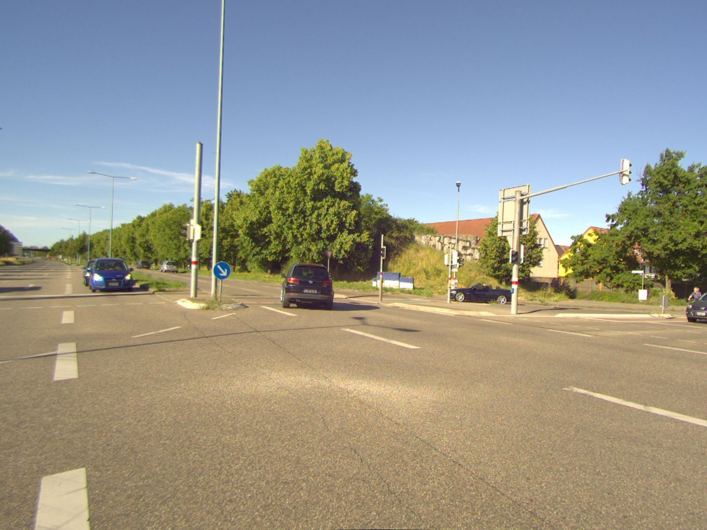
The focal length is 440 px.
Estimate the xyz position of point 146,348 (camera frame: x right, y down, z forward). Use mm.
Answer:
(-3607, 1402, 7887)

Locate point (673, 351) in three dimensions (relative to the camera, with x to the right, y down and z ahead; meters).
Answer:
(7.53, 1.96, 9.75)

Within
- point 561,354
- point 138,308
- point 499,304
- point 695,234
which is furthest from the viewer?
point 695,234

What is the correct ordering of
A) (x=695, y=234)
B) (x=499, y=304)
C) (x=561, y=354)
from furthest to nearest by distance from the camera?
(x=695, y=234)
(x=499, y=304)
(x=561, y=354)

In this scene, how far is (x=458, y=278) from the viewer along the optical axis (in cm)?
3731

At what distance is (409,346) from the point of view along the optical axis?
29.3 ft

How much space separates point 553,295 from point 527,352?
31.0m

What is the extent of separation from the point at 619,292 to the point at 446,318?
108ft

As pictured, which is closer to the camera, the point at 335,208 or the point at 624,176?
the point at 624,176

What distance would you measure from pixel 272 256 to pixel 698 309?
38139 millimetres

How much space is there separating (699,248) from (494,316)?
30506 mm

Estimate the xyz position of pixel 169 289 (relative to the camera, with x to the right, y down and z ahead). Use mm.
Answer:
(-8715, 1096, 21252)

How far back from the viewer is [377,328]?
11.4 m

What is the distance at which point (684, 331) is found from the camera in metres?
14.6

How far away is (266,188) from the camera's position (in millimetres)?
46877

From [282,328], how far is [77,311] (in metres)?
6.73

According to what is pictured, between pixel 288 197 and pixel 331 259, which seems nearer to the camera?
pixel 288 197

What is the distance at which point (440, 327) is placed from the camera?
12203 millimetres

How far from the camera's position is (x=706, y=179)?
35.5 metres

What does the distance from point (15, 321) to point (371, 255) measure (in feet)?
110

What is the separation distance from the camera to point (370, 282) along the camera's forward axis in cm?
3684

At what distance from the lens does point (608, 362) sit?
7.99 m

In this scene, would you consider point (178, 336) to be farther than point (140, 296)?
No
